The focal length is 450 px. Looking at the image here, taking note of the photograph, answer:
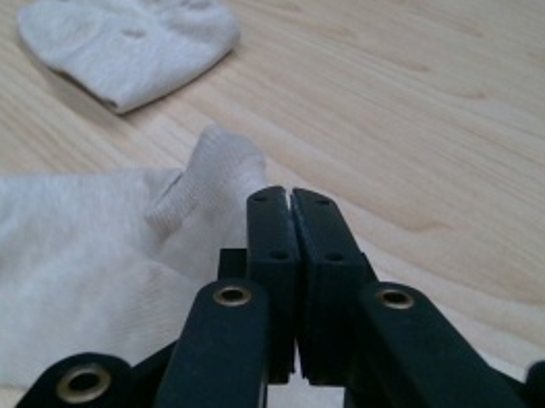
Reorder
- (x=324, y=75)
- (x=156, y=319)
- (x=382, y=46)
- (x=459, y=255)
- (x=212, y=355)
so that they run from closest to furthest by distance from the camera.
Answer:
(x=212, y=355)
(x=156, y=319)
(x=459, y=255)
(x=324, y=75)
(x=382, y=46)

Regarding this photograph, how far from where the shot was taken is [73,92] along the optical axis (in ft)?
0.680

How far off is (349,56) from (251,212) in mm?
180

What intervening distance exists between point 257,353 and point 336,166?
0.146m

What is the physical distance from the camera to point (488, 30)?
0.285 m

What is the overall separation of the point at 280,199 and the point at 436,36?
21.9 cm

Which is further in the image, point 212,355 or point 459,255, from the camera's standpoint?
point 459,255

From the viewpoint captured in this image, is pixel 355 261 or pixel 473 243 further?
pixel 473 243

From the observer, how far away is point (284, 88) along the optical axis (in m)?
0.227

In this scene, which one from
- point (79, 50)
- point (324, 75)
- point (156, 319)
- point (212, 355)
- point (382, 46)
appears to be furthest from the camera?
point (382, 46)

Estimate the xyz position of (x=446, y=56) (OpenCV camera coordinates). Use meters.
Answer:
(0.099, -0.084, 0.262)

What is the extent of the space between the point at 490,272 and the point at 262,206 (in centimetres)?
11.7

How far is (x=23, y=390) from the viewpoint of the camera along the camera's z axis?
0.414 feet

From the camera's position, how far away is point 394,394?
6.1 centimetres

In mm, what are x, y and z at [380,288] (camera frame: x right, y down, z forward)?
(18, 14, 76)

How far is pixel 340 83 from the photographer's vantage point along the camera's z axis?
23.5cm

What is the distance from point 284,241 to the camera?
0.281 feet

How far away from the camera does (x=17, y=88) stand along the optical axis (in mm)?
204

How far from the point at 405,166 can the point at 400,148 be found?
0.011m

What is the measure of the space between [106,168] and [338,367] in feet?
0.446

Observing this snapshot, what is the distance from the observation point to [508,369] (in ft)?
0.499

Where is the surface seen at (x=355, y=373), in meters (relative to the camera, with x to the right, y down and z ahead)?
(0.014, 0.029, 0.078)

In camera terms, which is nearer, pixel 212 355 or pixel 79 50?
pixel 212 355
